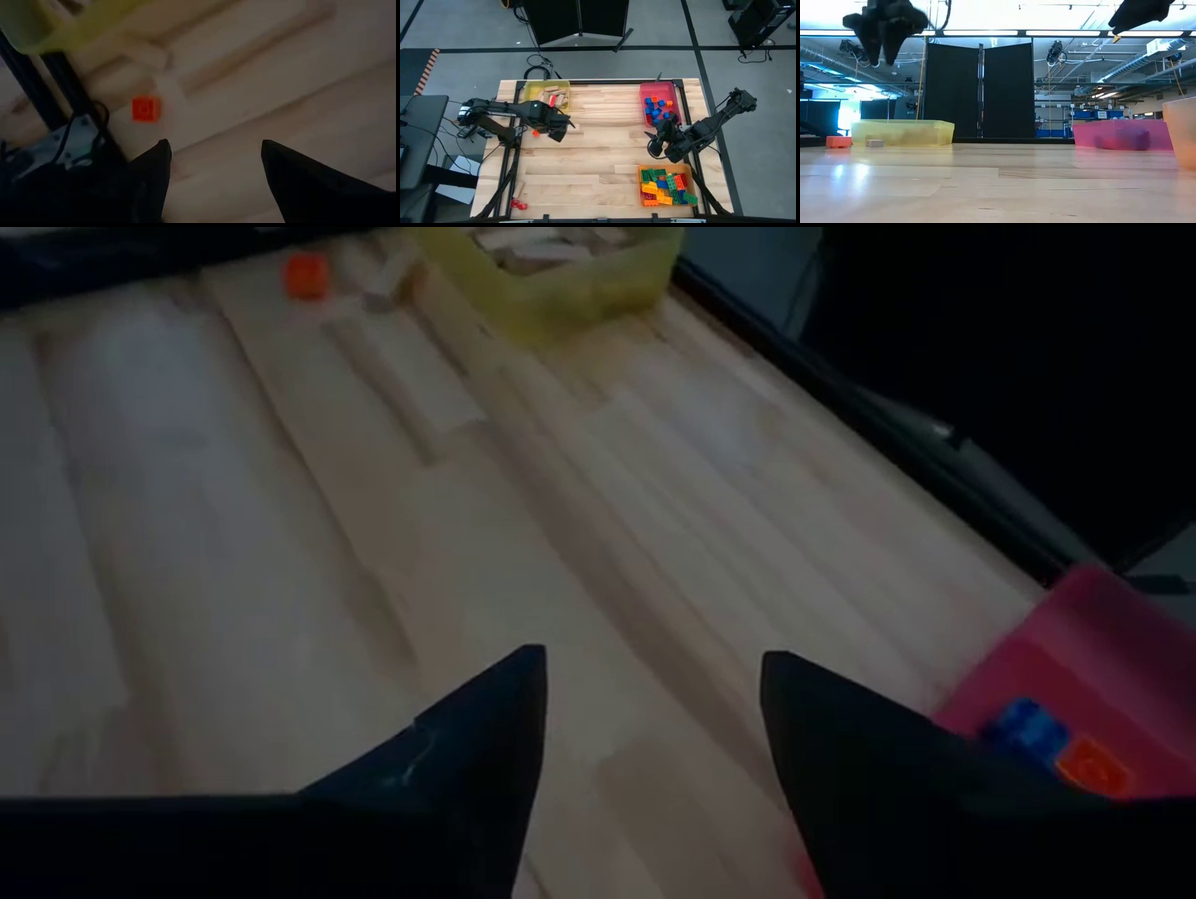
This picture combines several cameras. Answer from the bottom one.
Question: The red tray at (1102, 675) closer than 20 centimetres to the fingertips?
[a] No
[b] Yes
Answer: a

